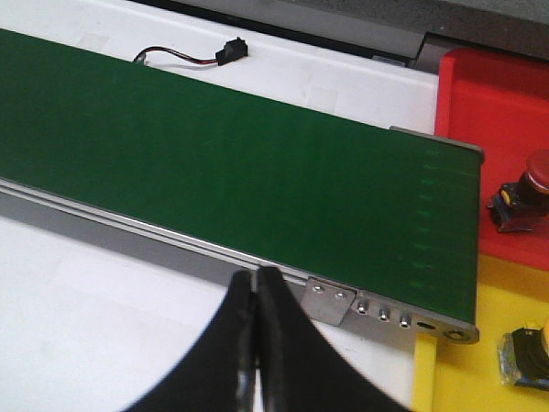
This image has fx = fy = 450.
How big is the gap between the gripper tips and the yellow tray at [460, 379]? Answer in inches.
11.4 in.
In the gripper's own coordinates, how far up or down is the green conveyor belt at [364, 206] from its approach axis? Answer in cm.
Down: 6.5 cm.
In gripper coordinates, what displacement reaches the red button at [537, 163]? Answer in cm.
Right: 21.7 cm / down: 4.1 cm / forward: 24.0 cm.
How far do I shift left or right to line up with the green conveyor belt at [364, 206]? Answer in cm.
Right: 7.9 cm.
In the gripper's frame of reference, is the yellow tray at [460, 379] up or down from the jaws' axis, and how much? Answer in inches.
Down: 7.2 in.
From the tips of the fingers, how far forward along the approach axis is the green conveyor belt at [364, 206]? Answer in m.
0.213 m.
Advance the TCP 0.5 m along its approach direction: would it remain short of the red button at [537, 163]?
No.
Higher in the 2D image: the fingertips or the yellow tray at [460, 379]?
The fingertips.
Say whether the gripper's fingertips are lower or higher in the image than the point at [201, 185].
Lower.
